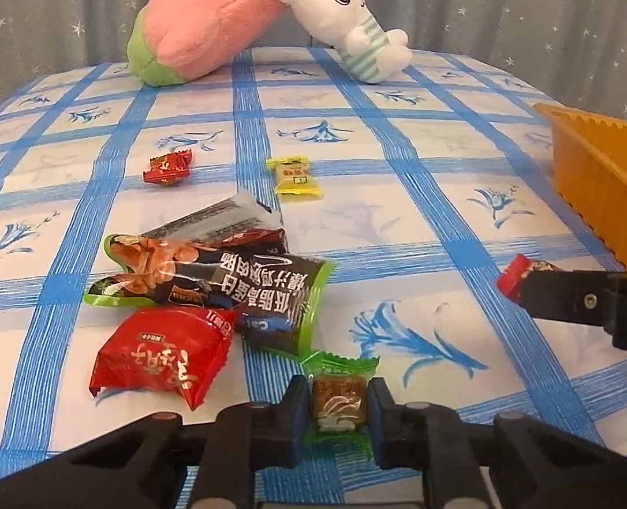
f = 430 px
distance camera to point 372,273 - 23.1 cm
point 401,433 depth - 9.4 cm
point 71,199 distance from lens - 27.7 cm
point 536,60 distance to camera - 76.4 cm
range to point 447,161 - 34.0 cm
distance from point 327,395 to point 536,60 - 91.0 cm
